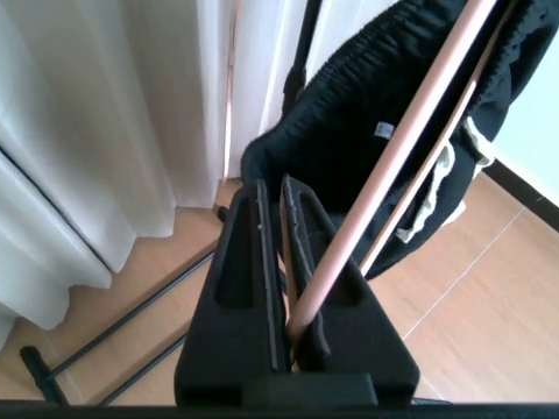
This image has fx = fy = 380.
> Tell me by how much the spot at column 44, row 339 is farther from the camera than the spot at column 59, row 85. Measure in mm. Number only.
493
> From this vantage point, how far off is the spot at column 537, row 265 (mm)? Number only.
1444
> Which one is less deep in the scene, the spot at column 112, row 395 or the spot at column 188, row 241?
spot at column 112, row 395
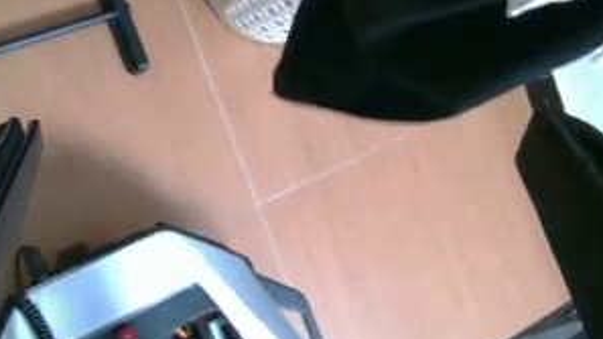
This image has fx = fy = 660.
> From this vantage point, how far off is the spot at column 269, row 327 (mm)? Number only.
1059
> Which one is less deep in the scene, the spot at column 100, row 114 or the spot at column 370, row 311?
spot at column 100, row 114
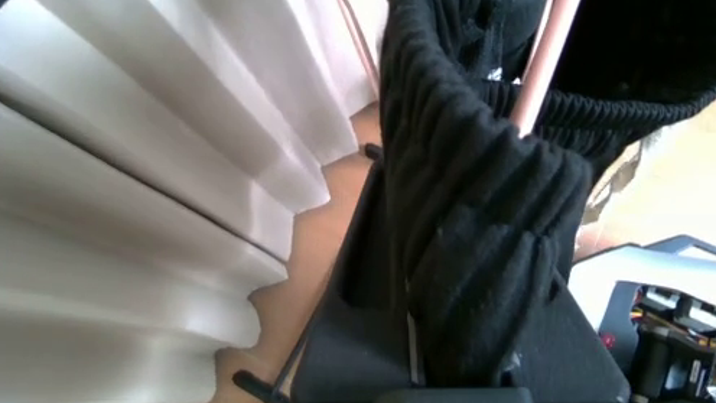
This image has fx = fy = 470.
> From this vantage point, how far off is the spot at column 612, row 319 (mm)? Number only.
1001
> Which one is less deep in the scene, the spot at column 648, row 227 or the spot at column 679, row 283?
spot at column 679, row 283
